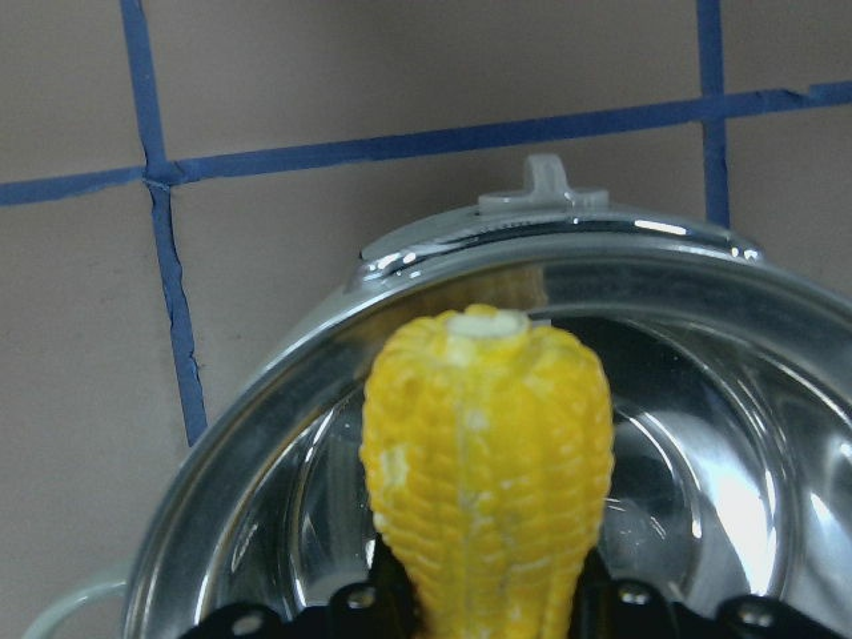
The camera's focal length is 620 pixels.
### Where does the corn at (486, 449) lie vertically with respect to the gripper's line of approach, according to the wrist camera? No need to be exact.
4 centimeters up.

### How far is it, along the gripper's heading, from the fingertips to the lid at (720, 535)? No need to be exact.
8 centimeters.

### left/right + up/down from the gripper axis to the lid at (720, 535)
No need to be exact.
10 centimeters right, 4 centimeters down.

